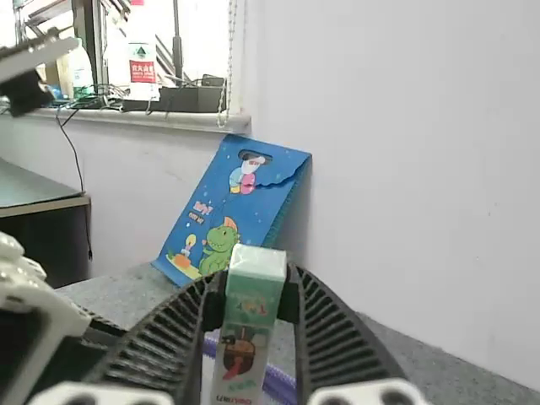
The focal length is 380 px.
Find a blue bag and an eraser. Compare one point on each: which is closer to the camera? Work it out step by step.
Blue bag: pixel (232, 212), depth ~ 58.8 cm
Eraser: pixel (249, 338), depth ~ 11.7 cm
Compare the depths: 11.7 < 58.8
Closer to the camera: eraser
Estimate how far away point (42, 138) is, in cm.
133.3
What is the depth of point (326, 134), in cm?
54.5
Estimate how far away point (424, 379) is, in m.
0.416
